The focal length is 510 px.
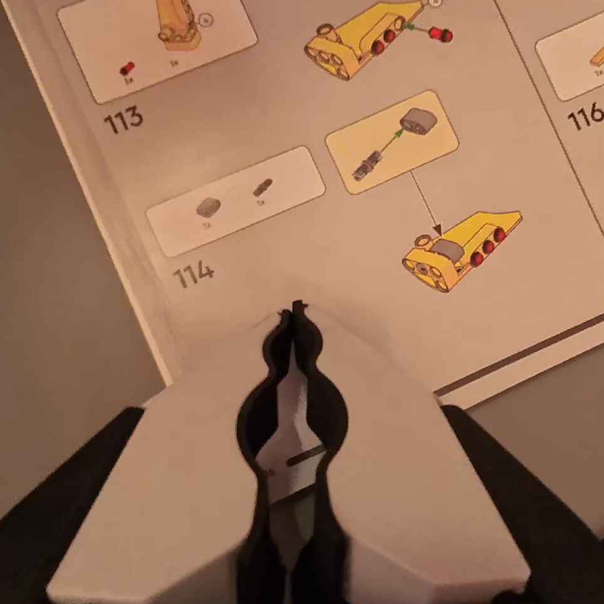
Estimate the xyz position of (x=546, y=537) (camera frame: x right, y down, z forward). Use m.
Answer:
(0.035, 0.034, 0.068)

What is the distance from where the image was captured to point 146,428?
3.48 inches

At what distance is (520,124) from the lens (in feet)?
0.56

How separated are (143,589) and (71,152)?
0.14 m

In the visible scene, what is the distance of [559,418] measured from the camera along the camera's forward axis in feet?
0.52

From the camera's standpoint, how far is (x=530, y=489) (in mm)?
76

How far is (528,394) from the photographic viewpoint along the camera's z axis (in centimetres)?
15.9

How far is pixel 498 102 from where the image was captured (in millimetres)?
171

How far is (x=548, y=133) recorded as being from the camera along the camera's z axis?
169 mm

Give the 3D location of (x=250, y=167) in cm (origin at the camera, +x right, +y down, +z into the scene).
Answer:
(-1.6, -4.0, 16.3)

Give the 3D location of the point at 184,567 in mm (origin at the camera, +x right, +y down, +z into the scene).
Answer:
(-16, 36, 63)

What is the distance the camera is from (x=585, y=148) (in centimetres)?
16.7

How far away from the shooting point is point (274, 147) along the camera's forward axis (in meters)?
0.17
